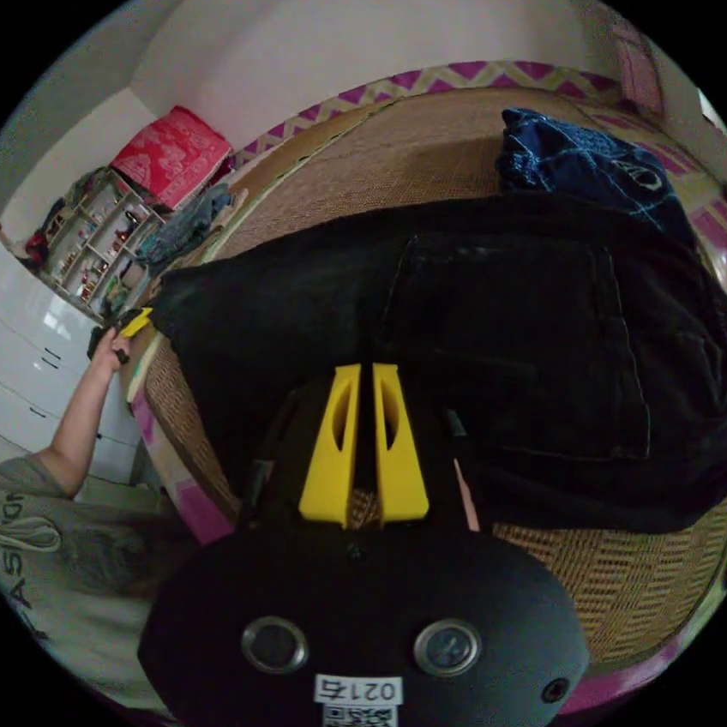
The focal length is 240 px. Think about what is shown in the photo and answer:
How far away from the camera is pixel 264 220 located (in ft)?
1.741

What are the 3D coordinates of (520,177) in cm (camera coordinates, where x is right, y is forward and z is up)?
(19.2, 20.8, 23.1)

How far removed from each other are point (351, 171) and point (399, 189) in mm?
219

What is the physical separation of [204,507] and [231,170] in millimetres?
3074

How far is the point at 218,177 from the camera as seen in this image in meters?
1.842

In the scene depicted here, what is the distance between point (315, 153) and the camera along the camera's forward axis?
2.384ft

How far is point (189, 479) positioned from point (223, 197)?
0.864 m

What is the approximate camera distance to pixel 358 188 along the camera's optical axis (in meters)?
0.406

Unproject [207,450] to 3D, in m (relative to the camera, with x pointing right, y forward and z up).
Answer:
(-0.199, 0.261, -0.109)

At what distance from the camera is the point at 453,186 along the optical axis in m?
0.297

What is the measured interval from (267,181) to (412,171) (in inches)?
28.68

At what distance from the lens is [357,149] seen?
559 millimetres

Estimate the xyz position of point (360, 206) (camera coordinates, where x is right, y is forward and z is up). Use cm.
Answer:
(-0.6, 36.3, 26.5)

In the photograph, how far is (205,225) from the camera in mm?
587

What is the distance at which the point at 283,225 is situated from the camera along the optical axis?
45.6 centimetres

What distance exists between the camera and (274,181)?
716 mm

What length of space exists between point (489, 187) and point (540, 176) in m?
0.085

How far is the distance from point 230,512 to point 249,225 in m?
0.664
